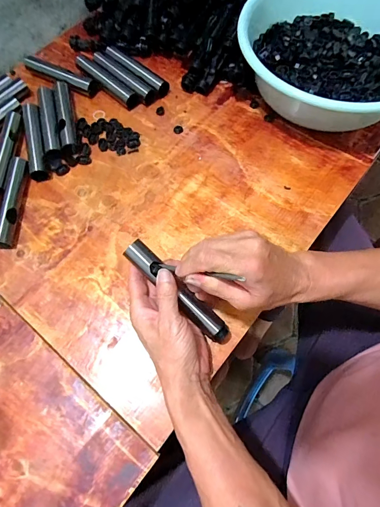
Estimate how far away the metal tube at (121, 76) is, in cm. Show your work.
Opposite edges: (96, 52), (153, 101)
Physical size ~ 12.8 cm
Apparent size = sqrt((153 - 96)**2 + (101 - 52)**2) = 75 px
Focal length ~ 320 px
Distance = focal length * physical size / apparent size = 320 * 12.8 / 75 = 54.6 cm
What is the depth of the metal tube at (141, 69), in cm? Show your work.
Opposite edges: (110, 46), (168, 92)
Physical size ~ 12.8 cm
Apparent size = sqrt((168 - 110)**2 + (92 - 46)**2) = 74 px
Distance = focal length * physical size / apparent size = 320 * 12.8 / 74 = 55.4 cm
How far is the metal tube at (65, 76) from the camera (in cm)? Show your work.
Opposite edges: (23, 58), (98, 91)
Physical size ~ 14.1 cm
Apparent size = sqrt((98 - 23)**2 + (91 - 58)**2) = 82 px
Distance = focal length * physical size / apparent size = 320 * 14.1 / 82 = 55.0 cm
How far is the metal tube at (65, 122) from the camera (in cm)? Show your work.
Opposite edges: (61, 81), (70, 153)
Physical size ~ 11.7 cm
Apparent size = sqrt((70 - 61)**2 + (153 - 81)**2) = 73 px
Distance = focal length * physical size / apparent size = 320 * 11.7 / 73 = 51.3 cm
